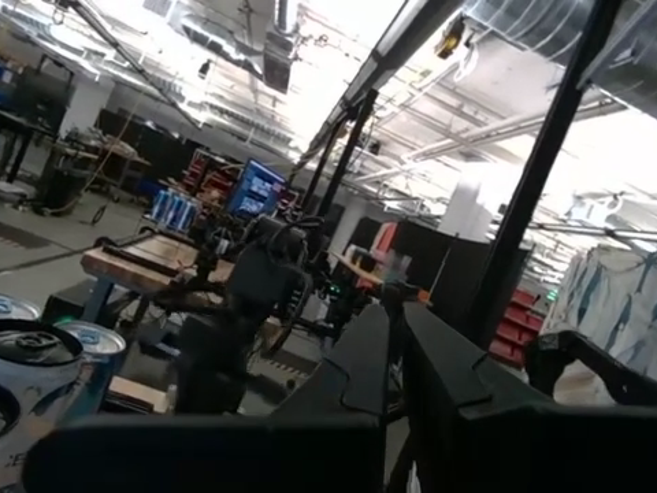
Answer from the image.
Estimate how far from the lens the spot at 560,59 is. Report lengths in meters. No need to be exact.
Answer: 2.69 m
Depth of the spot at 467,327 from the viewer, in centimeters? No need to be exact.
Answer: 79 cm
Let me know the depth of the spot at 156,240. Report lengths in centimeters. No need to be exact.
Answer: 237 cm
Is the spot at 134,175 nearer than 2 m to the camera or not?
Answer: No
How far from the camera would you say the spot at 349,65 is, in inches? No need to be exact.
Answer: 186 in
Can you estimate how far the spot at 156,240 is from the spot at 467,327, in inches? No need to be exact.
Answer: 77 in
